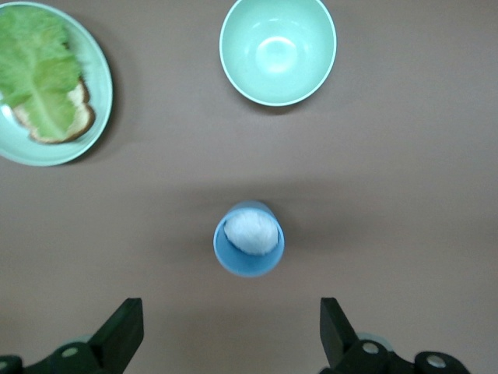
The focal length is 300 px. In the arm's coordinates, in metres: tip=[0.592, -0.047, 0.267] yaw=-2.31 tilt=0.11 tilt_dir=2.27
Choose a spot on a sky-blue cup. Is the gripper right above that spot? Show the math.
Sky-blue cup: pixel (243, 264)
Going straight down, the gripper lands at: (245, 207)
Offset right in the picture ~ -0.005 m
Offset up in the picture ~ -0.068 m
Picture right, in the arm's axes = (cos(yaw), sin(yaw)) = (cos(-2.31), sin(-2.31)) = (-0.674, -0.739)
Picture up, in the arm's axes = (-sin(yaw), cos(yaw)) = (0.739, -0.674)
Move = offset right * picture right + offset up * picture up = -0.005 * (-0.674, -0.739) + (-0.068) * (0.739, -0.674) = (-0.047, 0.050) m
New position = tip + move = (0.592, -0.047) + (-0.047, 0.050) = (0.545, 0.003) m
Length of the move = sqrt((-0.047)**2 + 0.050**2) = 0.069 m
Lined up (within 0.02 m)? 0.069 >= 0.02, so no
